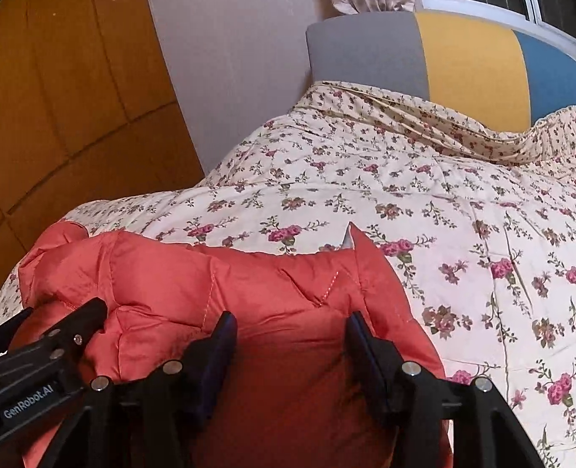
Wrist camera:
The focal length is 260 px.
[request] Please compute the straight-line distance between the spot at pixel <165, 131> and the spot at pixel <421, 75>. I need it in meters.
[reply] roughly 1.315 m
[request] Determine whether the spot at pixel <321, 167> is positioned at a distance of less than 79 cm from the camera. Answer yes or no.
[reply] yes
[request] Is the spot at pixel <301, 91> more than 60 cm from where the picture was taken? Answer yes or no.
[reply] yes
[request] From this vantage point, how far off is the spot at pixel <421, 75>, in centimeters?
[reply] roughly 61.2 cm
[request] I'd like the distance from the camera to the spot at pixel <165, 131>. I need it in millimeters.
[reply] roughly 1302 mm
